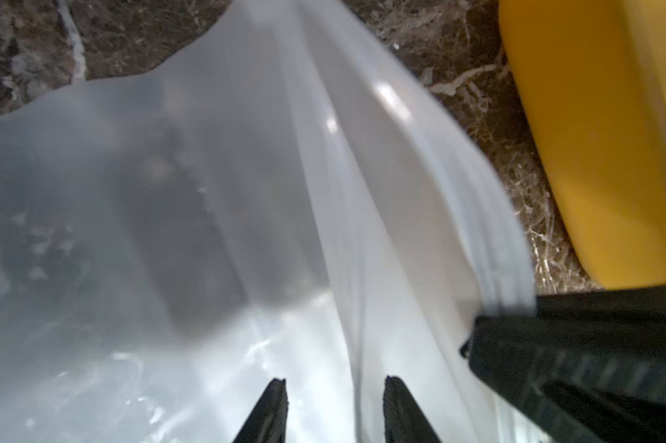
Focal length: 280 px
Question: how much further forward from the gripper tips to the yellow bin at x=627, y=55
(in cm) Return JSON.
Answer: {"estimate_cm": 7.1}

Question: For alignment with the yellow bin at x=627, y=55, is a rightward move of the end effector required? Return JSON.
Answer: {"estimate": true}

